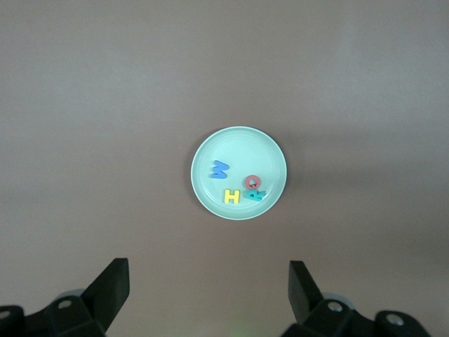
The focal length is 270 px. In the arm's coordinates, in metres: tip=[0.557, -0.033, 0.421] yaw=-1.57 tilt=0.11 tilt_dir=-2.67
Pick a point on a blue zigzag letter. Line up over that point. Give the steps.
Blue zigzag letter: at (219, 175)
Where the gripper would land: (212, 164)
Gap right in the picture: about 0.014 m
Gap up in the picture: about -0.022 m
Picture right, in the arm's axes = (cos(yaw), sin(yaw)) = (cos(-1.57), sin(-1.57)) = (0.001, -1.000)
Picture up, in the arm's axes = (-sin(yaw), cos(yaw)) = (1.000, 0.001)
Move = gap right * picture right + gap up * picture up = 0.014 * (0.001, -1.000) + (-0.022) * (1.000, 0.001) = (-0.022, -0.014) m
Goal = tip + move = (0.557, -0.033) + (-0.022, -0.014) = (0.535, -0.047) m
Length of the move = sqrt((-0.022)^2 + (-0.014)^2) = 0.026 m
Lined up before the move (within 0.02 m)? 0.026 >= 0.02, so no
